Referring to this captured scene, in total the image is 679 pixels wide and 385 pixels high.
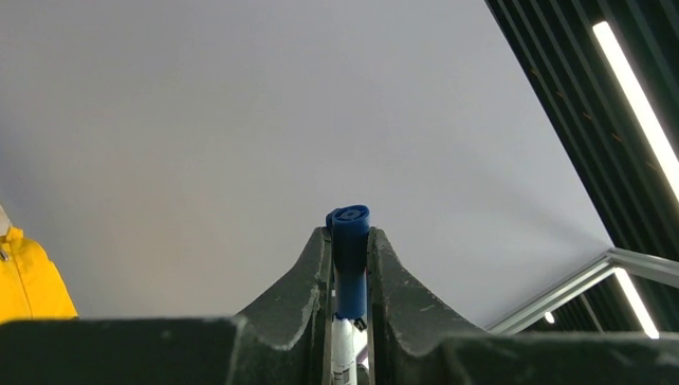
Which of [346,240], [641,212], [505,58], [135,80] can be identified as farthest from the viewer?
[641,212]

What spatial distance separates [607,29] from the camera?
83.08 inches

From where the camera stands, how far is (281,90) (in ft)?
2.809

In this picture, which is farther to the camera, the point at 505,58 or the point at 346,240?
the point at 505,58

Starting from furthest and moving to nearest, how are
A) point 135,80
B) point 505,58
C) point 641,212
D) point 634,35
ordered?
point 641,212, point 634,35, point 505,58, point 135,80

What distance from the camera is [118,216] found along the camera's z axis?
0.840 meters

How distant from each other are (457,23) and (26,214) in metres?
0.875

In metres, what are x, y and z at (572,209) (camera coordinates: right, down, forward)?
(0.474, 0.035, 0.915)

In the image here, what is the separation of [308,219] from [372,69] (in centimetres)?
31.2

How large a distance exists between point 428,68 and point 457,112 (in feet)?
0.338

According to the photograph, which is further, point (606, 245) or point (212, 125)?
point (606, 245)

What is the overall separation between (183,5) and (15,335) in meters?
0.914

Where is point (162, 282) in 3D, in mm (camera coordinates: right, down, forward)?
(-325, 166, 851)

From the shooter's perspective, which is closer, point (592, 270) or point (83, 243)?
point (83, 243)

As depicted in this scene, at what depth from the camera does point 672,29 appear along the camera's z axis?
75.96 inches

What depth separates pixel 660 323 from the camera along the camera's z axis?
3063 mm

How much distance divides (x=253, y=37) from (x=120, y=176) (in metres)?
0.353

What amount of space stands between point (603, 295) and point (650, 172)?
146.6 centimetres

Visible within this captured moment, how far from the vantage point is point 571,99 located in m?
2.722

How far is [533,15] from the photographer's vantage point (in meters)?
2.657

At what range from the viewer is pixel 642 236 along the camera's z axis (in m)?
2.801

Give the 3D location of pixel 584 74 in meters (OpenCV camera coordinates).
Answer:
(1.394, -0.672, 2.530)

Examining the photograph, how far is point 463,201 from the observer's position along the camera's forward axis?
89.4cm
